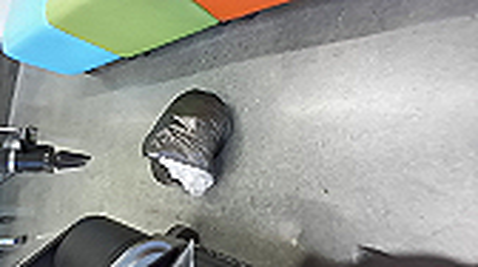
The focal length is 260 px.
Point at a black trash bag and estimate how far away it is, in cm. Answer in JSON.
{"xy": [189, 137], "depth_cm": 78.2}
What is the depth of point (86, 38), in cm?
105.4
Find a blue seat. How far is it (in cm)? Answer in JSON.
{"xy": [38, 44], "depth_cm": 114.1}
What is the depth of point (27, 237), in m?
1.81
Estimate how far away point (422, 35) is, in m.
0.66
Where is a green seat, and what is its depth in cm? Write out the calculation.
Position in the image: (129, 26)
Endpoints: (61, 28), (200, 28)
Size in the image = 200 - 61 = 139 px
Real size ≈ 53.9 cm
Depth = focal length × real size / size in the image = 260 × 53.9 / 139 = 100.8 cm
